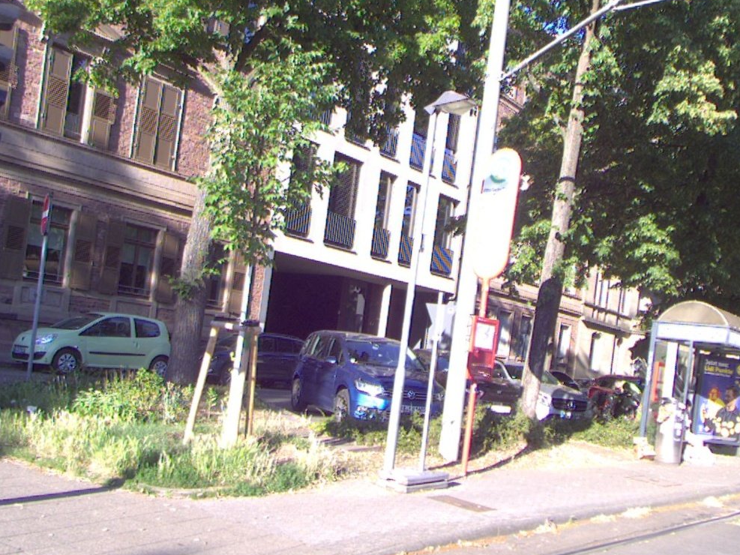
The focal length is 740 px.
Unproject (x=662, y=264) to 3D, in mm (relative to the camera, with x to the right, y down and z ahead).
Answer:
(6236, -242, 15942)

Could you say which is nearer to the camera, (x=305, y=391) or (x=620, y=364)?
(x=305, y=391)

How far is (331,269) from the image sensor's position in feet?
96.8

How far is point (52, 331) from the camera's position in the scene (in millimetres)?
15701

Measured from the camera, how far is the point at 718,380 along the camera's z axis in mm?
16332

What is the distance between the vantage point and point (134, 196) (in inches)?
831

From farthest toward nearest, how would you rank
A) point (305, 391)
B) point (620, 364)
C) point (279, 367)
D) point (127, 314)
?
1. point (620, 364)
2. point (279, 367)
3. point (127, 314)
4. point (305, 391)

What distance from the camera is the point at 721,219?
1547 cm

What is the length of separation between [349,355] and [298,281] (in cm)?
2073

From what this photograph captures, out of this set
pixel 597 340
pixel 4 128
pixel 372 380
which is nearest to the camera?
pixel 4 128

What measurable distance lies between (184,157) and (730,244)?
49.1ft

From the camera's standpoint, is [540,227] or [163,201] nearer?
[540,227]

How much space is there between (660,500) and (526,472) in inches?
67.0

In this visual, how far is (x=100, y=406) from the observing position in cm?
841

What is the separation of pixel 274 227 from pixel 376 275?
2186 centimetres

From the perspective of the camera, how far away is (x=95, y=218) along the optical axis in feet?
66.2

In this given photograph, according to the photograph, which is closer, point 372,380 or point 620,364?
point 372,380

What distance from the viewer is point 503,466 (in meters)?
10.2

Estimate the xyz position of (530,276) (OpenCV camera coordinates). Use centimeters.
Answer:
(364, -1, 1695)

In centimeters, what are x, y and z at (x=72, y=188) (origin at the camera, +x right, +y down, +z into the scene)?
(-790, -224, 1979)

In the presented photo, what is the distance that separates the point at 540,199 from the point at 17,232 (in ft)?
42.3

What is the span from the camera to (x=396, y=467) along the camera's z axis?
8.23 meters

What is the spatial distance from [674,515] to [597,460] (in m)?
3.72
